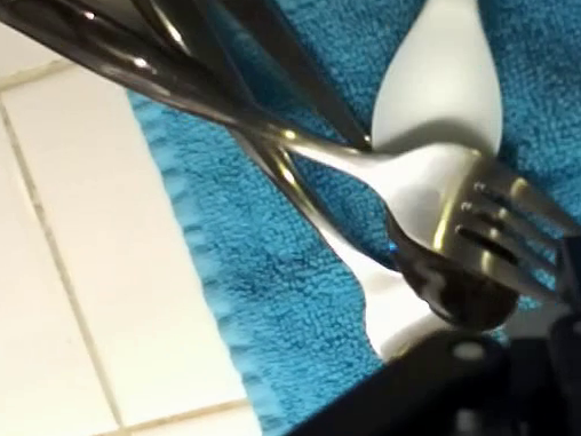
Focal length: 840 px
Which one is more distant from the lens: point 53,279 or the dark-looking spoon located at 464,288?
point 53,279
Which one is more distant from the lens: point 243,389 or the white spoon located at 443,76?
point 243,389
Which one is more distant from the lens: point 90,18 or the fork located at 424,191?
point 90,18
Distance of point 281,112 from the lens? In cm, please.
23.3 centimeters
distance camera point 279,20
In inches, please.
8.9 inches
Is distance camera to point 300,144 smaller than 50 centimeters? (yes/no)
yes
